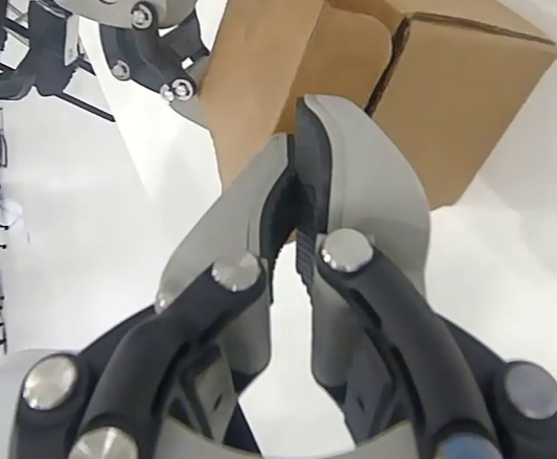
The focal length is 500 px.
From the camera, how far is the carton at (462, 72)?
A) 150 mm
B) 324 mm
A
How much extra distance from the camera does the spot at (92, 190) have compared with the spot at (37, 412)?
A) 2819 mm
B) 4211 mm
A
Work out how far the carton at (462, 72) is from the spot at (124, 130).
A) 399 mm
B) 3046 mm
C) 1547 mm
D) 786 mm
A
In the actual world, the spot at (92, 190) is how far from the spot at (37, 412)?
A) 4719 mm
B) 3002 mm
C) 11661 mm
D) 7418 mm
B
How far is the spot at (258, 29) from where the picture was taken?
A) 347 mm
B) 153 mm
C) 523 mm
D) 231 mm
B
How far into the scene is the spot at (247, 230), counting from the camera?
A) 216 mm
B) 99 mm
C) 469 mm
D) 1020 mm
B
